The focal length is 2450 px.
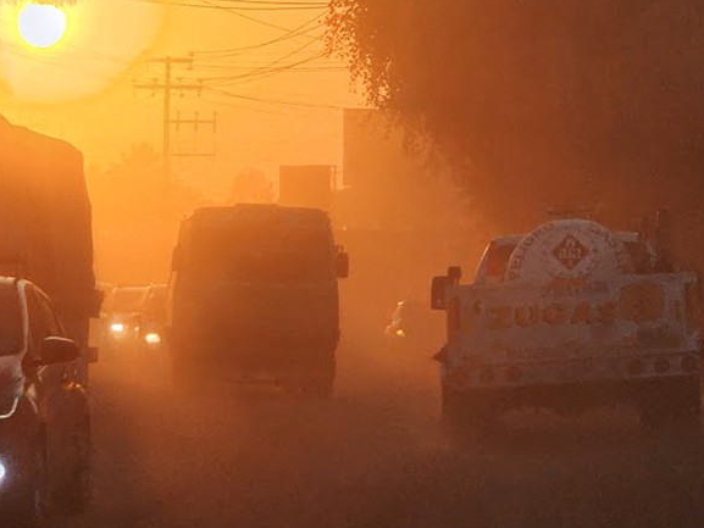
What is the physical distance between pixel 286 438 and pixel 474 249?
48.5m

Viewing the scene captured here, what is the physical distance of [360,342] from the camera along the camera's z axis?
7202 cm

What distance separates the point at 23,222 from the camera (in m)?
31.6

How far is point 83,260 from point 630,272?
39.4 ft

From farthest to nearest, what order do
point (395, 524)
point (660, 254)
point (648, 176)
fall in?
point (648, 176) > point (660, 254) > point (395, 524)

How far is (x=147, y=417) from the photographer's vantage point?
3050 cm

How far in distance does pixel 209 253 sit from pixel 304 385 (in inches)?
95.4

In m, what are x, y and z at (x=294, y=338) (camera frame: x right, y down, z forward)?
(-0.83, 1.07, 35.35)

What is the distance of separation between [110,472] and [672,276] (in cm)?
713

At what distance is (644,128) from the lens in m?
46.2

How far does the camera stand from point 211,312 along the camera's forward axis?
3559 centimetres

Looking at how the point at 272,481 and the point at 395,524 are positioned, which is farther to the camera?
the point at 272,481

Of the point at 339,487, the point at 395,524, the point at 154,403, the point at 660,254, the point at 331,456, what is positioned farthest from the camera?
the point at 154,403

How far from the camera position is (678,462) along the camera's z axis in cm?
2223

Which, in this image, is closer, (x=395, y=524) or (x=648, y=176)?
(x=395, y=524)

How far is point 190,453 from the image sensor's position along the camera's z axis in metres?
24.0

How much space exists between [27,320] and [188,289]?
1832cm

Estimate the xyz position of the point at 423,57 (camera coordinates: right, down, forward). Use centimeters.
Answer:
(151, -431, 5120)

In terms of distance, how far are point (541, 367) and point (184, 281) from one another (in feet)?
37.0

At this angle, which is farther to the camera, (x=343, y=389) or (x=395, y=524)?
(x=343, y=389)

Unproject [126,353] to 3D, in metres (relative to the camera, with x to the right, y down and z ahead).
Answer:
(-5.78, 2.28, 62.79)

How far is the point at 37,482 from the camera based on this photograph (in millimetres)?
16439

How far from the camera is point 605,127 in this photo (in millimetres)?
47352
